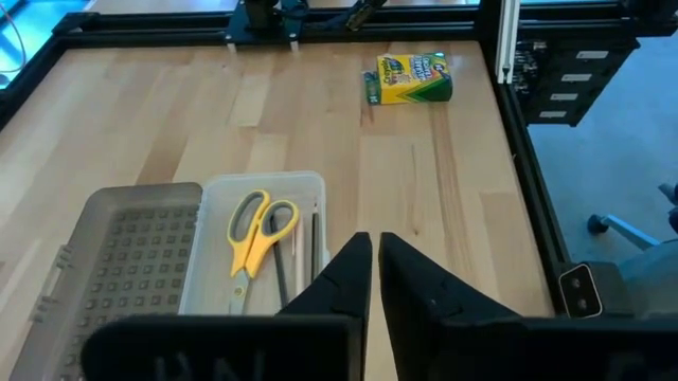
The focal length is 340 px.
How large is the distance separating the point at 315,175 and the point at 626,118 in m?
1.672

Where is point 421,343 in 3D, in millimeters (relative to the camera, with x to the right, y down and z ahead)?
(16, 30, 68)

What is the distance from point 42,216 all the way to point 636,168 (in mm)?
1746

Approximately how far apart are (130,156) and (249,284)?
267mm

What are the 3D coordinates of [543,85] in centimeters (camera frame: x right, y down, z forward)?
(35.0, -18.9, 59.0)

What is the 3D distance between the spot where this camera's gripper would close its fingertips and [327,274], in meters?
0.035

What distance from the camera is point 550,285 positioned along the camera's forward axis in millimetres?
328

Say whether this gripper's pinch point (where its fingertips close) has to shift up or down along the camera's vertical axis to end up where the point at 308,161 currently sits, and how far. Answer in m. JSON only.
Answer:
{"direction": "up", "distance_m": 0.060}

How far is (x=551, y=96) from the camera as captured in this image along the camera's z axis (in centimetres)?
61.1

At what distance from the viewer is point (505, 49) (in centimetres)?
48.5

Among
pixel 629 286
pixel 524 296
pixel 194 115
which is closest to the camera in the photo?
pixel 629 286

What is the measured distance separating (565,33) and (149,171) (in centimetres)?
63.3

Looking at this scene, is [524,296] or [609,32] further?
[609,32]

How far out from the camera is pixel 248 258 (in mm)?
344

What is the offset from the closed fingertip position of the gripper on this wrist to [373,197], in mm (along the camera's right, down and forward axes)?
(27, -15, 295)

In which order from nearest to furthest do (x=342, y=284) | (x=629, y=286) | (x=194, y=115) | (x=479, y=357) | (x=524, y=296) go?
(x=479, y=357)
(x=342, y=284)
(x=629, y=286)
(x=524, y=296)
(x=194, y=115)

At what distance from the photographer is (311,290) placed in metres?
0.069

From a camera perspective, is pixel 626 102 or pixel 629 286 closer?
pixel 629 286

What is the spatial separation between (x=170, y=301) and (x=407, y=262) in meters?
0.330

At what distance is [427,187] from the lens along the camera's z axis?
0.405 m

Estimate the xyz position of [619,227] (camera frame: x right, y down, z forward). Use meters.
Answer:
(0.908, 0.109, 1.111)

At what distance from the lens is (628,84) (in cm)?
157.1

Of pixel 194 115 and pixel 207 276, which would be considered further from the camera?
pixel 194 115

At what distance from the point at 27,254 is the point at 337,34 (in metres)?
0.516

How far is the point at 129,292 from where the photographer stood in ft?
1.130

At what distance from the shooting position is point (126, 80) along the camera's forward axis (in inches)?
21.88

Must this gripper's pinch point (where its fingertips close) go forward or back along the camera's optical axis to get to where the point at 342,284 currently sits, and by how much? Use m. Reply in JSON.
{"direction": "back", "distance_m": 0.038}
